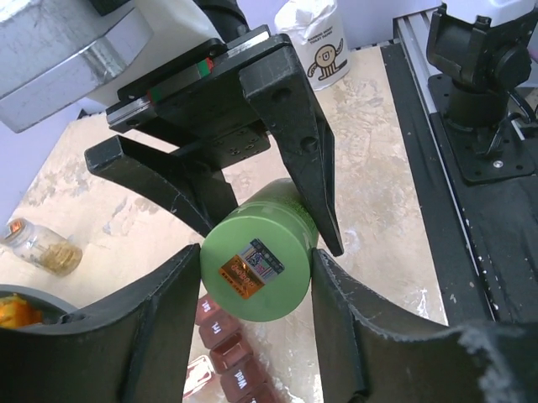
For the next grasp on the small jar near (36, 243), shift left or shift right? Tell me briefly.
The lateral correction needed for the small jar near (36, 243) is to the left.
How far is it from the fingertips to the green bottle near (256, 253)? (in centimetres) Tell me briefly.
The distance from the fingertips to the green bottle near (256, 253) is 1.1 centimetres.
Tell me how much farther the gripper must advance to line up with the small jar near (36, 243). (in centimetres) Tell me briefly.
The axial distance from the jaws to the small jar near (36, 243) is 17.0 centimetres.
